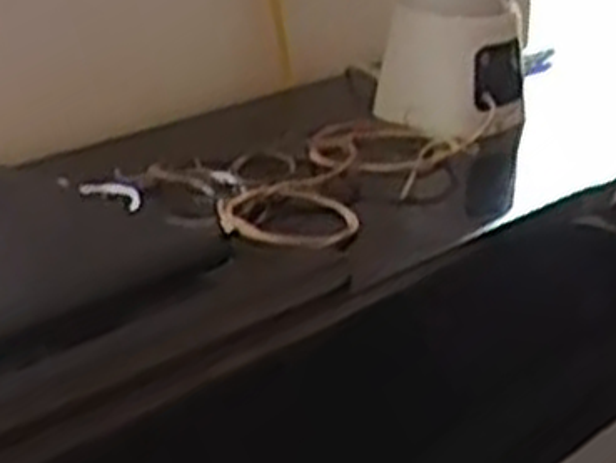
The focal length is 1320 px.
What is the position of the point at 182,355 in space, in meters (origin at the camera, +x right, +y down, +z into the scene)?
(-0.054, 0.053, 0.577)

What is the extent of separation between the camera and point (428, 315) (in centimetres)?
103.9

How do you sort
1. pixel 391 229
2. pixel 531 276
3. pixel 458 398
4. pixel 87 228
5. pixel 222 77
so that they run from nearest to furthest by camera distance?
pixel 87 228
pixel 391 229
pixel 222 77
pixel 531 276
pixel 458 398

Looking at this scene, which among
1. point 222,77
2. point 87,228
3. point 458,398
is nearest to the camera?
point 87,228

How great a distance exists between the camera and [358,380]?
109.5 cm

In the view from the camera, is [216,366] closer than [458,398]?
Yes

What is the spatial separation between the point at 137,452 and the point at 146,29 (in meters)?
0.48

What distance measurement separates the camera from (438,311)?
3.383ft

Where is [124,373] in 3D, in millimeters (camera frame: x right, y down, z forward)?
(-80, 62, 585)

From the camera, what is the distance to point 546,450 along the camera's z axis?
101.9cm

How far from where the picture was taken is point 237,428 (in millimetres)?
1154

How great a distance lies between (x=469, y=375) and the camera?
1.03m

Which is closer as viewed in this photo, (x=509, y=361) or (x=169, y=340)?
(x=169, y=340)

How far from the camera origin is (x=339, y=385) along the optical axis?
1.10 metres

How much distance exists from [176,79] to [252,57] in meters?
0.06

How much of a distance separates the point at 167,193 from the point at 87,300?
0.09 meters

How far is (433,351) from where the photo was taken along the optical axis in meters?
1.05

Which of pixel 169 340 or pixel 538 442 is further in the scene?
pixel 538 442

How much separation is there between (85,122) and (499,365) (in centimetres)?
36.9

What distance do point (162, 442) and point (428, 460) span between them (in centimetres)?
24.7

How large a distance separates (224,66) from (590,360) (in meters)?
0.35

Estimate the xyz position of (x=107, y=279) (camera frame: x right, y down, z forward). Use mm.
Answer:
(-85, 21, 572)

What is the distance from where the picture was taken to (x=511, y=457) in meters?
1.04
